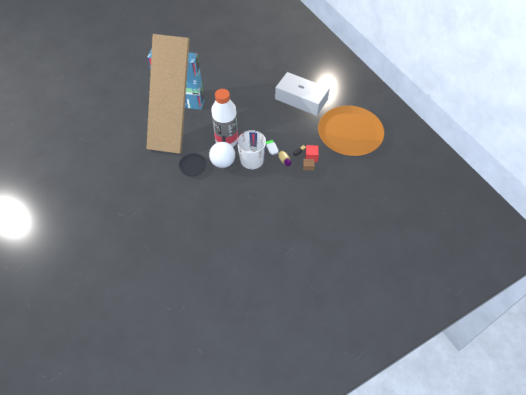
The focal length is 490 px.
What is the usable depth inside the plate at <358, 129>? 0.8 centimeters
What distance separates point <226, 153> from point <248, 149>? 8.0 centimeters
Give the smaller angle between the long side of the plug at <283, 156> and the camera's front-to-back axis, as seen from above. 28°
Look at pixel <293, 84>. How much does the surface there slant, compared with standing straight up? 90°
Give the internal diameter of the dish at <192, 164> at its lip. 6.0 centimeters
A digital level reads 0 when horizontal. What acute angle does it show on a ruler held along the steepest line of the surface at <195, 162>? 0°
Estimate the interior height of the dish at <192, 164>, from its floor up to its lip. 0.7 centimeters
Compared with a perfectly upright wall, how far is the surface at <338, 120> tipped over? 90°
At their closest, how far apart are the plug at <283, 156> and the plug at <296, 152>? 1.5 centimeters
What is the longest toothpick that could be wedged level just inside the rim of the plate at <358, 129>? 14.8 centimeters
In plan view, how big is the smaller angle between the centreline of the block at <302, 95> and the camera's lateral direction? 29°
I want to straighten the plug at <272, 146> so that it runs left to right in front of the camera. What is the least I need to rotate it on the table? 69°
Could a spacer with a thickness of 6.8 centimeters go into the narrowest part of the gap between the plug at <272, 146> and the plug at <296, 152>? nope
